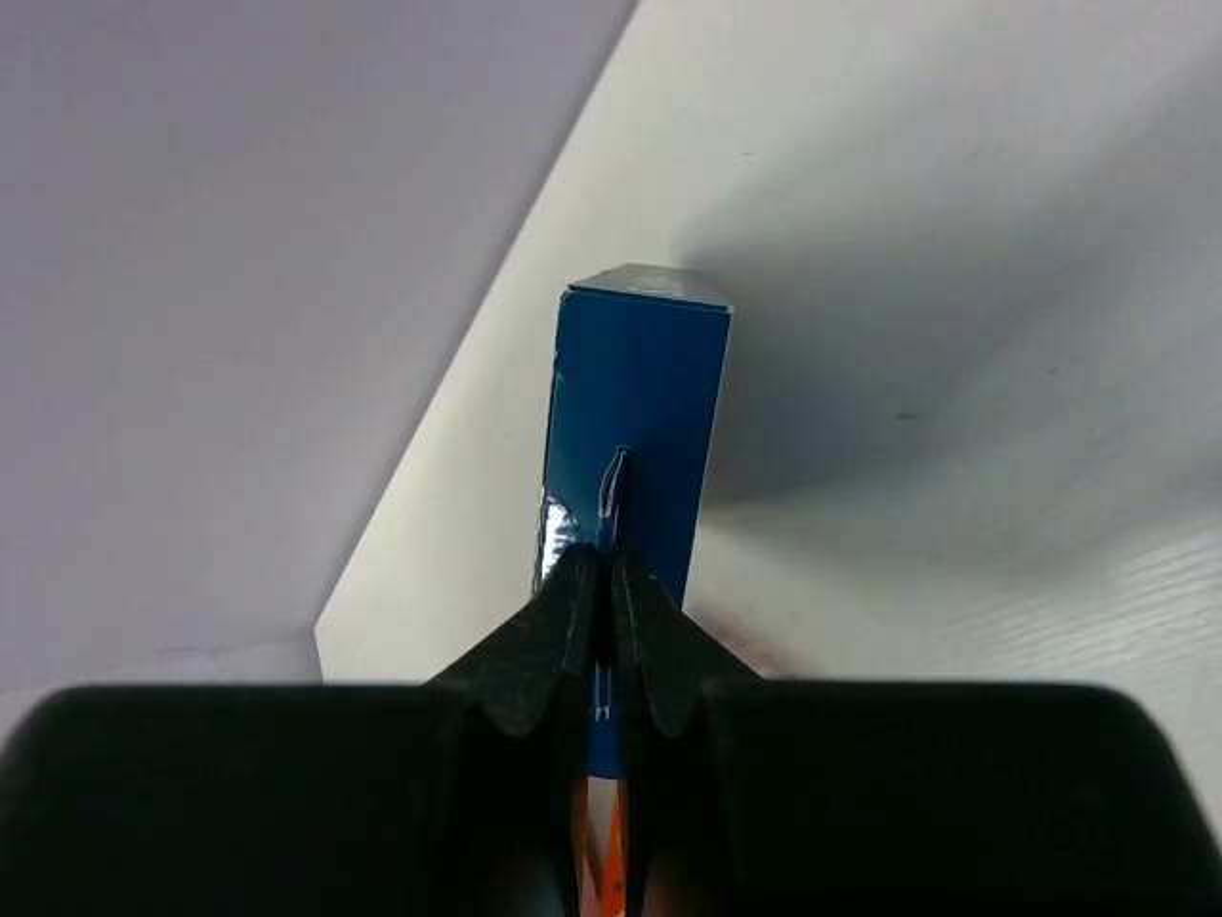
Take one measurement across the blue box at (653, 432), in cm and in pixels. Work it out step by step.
Physical span: about 3.2 cm
Edge pixels: (551, 419), (710, 440)
Apparent span = sqrt((710 - 551)^2 + (440 - 419)^2) = 160 px
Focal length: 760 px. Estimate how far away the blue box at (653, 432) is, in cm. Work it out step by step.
Distance from the camera = focal length * physical span / apparent span = 760 * 3.2 / 160 = 15.2 cm
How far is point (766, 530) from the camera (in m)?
0.30
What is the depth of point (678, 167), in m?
0.34
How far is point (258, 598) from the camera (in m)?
0.89
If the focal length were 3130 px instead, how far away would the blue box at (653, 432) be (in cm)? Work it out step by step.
Distance from the camera = focal length * physical span / apparent span = 3130 * 3.2 / 160 = 62.6 cm
